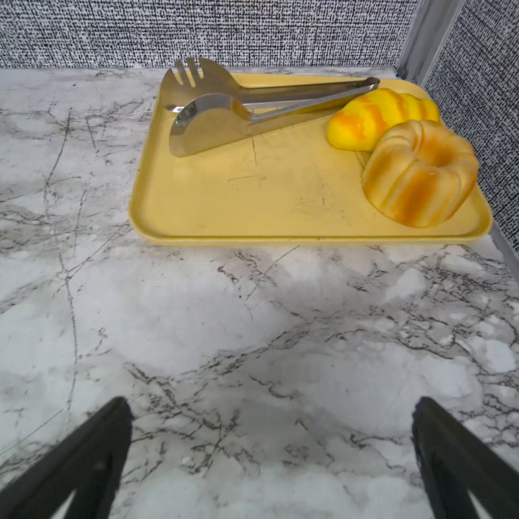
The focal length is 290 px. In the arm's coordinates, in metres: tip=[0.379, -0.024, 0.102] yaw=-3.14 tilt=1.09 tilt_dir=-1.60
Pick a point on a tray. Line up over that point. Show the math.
Tray: pixel (272, 216)
Going straight down, the gripper lands at: (267, 445)
Error right in the picture ~ 0.000 m
Error up in the picture ~ 0.157 m
Picture right, in the arm's axes = (cos(yaw), sin(yaw)) = (cos(-3.14), sin(-3.14)) = (-1.000, -0.002)
Picture up, in the arm's axes = (-sin(yaw), cos(yaw)) = (0.002, -1.000)
Move = error right * picture right + error up * picture up = 0.000 * (-1.000, -0.002) + 0.157 * (0.002, -1.000) = (0.000, -0.157) m
New position = tip + move = (0.379, -0.024) + (0.000, -0.157) = (0.379, -0.181) m
Distance to move = sqrt(0.000**2 + (-0.157)**2) = 0.157 m
Already lined up (within 0.02 m)? 0.157 >= 0.02, so no
